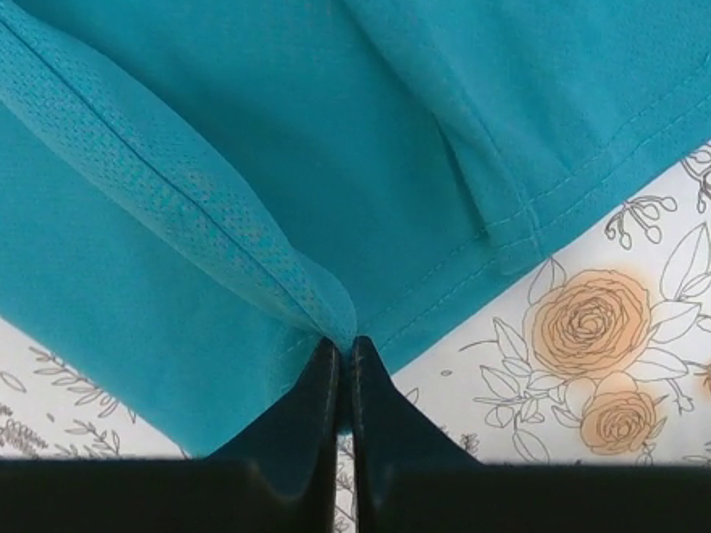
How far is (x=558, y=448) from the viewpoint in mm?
217

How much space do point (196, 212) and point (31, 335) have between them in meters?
0.077

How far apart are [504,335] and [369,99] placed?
8.4 cm

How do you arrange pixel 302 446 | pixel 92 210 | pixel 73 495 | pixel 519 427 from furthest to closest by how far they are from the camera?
1. pixel 519 427
2. pixel 92 210
3. pixel 302 446
4. pixel 73 495

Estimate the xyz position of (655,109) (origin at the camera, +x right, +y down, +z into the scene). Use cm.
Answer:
(7.9, -4.1, 16.6)

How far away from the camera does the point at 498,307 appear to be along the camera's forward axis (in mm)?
193

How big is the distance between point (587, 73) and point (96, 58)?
120 millimetres

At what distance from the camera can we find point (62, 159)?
16.4 centimetres

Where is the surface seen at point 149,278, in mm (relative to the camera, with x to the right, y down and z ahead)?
(-58, 3, 179)

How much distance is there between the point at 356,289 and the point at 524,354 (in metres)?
0.059

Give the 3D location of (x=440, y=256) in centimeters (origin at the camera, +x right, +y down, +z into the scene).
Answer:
(2.4, -0.3, 18.3)

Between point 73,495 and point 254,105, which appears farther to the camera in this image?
point 254,105

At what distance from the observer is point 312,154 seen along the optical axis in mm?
169

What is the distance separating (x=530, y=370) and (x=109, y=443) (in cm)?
13.8

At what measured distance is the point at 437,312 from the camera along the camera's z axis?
0.189 m

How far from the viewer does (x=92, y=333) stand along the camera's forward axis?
18.4cm

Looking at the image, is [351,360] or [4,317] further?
[4,317]

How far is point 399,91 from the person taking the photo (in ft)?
0.537

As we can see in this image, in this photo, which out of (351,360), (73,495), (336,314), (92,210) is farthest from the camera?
(92,210)

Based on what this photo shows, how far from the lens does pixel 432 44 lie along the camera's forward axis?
0.153m

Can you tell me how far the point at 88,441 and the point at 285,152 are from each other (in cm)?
11.6

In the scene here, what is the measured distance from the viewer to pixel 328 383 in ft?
0.362

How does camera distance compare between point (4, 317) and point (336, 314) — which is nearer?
point (336, 314)
